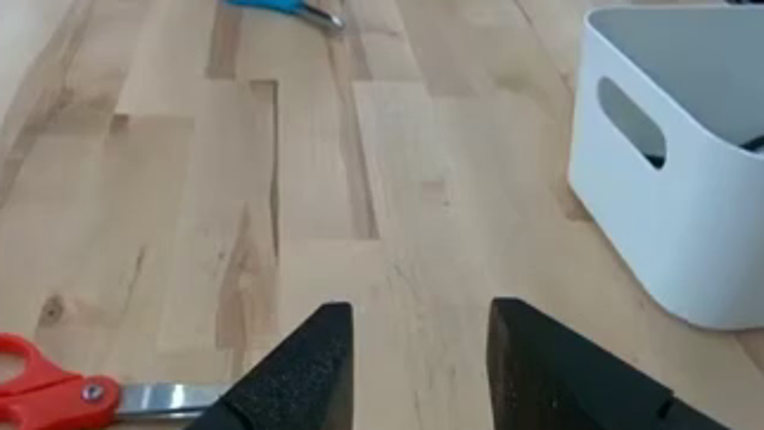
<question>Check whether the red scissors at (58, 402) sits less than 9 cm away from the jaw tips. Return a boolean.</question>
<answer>false</answer>
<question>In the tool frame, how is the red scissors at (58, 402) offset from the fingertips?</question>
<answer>left 10.3 cm; down 8.6 cm; forward 10.6 cm</answer>
